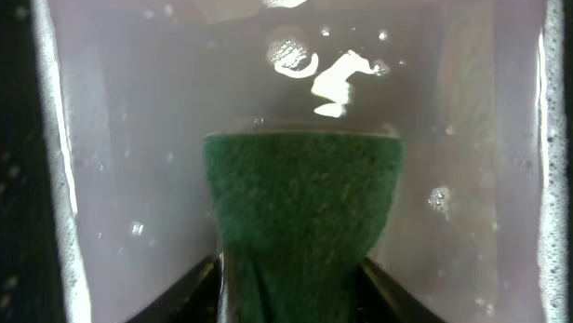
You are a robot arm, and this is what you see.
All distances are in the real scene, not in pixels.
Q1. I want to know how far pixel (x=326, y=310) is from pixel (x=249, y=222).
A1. Looks like 0.032 m.

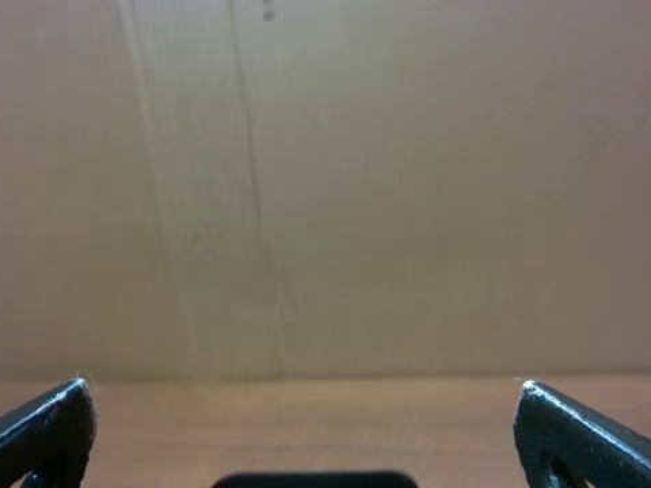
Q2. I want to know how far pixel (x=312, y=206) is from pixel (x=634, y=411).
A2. Looks like 0.459 m.

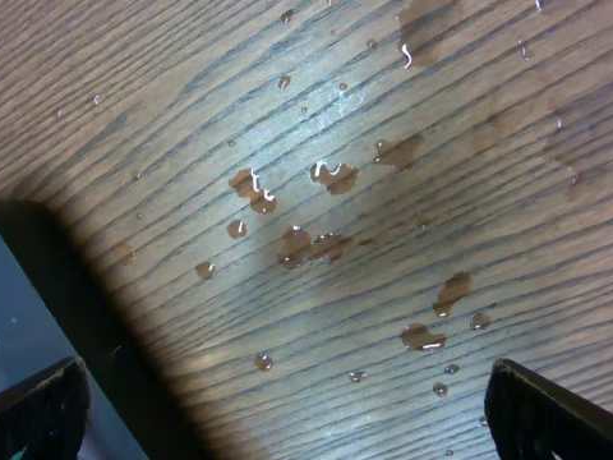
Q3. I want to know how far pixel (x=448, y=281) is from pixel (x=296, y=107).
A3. Looks like 0.103 m.

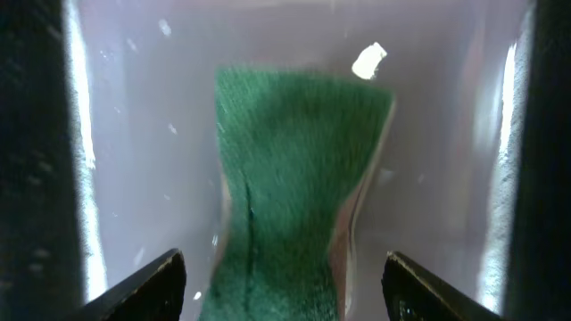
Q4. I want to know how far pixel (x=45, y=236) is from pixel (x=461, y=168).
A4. Looks like 0.160 m.

